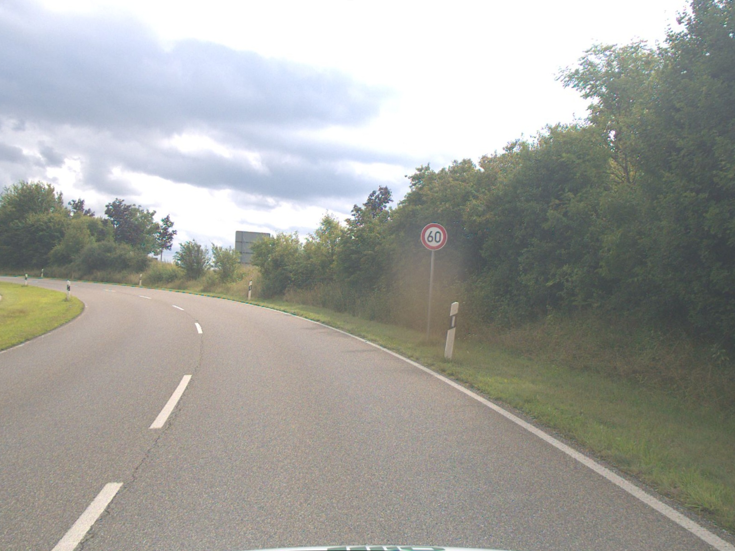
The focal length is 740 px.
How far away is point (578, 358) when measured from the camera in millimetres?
13584

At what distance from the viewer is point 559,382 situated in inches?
451

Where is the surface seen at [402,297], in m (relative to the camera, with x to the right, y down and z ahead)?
(1.19, 0.70, 25.18)

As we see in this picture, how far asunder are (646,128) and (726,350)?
392cm

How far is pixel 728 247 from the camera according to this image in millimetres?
11248

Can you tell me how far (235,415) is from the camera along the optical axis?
26.2 ft

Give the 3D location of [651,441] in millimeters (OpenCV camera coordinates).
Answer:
(2523, 1407, 6679)

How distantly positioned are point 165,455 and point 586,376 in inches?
306

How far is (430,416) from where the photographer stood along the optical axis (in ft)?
26.3

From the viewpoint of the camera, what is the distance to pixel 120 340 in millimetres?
16792

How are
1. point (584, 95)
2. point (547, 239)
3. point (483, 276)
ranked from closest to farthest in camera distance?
point (584, 95) < point (547, 239) < point (483, 276)

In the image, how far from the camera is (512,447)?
263 inches

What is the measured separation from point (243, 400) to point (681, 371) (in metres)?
6.59

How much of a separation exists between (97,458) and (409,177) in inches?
781

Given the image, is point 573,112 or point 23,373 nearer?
point 23,373

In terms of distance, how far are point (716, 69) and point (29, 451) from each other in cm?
982

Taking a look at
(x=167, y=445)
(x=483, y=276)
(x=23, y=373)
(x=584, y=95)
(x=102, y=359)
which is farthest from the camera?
(x=483, y=276)

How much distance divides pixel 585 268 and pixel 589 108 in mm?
4247

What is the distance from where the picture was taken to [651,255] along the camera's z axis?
44.2ft

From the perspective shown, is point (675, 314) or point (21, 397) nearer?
point (21, 397)

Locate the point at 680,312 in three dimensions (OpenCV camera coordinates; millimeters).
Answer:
(5119, 578, 12296)

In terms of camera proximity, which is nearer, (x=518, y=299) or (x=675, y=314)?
(x=675, y=314)

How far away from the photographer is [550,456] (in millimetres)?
6366
